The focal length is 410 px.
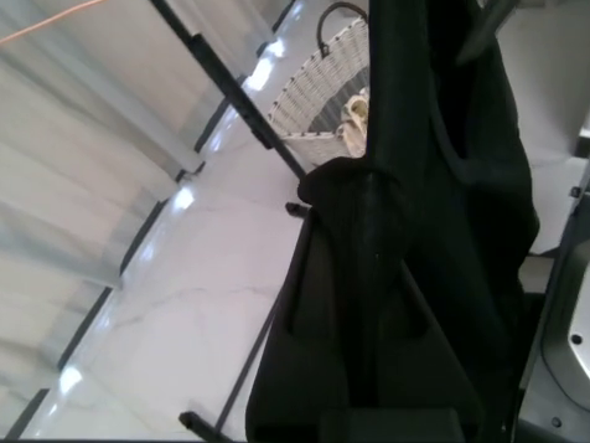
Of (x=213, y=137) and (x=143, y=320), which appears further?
(x=213, y=137)

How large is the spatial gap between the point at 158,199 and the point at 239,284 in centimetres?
53.0

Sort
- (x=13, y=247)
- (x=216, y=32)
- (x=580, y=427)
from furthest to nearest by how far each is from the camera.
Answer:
(x=216, y=32)
(x=13, y=247)
(x=580, y=427)

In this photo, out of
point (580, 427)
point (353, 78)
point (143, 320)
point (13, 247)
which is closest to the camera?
point (580, 427)

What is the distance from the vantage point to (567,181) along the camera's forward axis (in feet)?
3.365

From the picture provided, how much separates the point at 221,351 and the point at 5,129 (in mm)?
904

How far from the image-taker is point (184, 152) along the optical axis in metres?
1.564

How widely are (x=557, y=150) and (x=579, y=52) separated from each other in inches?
14.31

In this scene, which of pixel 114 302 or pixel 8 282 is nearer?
pixel 8 282

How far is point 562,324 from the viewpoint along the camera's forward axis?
11.25 inches

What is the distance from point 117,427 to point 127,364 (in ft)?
0.634

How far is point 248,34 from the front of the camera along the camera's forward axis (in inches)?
68.23

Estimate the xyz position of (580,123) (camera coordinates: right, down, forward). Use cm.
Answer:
(78.7, -27.0, 107.8)

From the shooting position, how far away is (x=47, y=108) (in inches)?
48.41

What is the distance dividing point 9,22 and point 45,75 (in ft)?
0.483

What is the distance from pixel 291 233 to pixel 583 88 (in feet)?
3.132

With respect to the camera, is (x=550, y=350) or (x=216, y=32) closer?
(x=550, y=350)

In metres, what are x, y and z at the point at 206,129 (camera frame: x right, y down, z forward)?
(-0.371, -0.387, 1.708)

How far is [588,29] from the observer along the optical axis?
3.969 feet

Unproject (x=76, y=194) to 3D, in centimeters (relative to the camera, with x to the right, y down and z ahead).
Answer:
(-75.1, -9.4, 139.8)

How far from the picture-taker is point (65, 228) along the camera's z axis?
4.556ft

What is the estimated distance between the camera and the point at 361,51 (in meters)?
1.037

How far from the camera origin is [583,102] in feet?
3.618
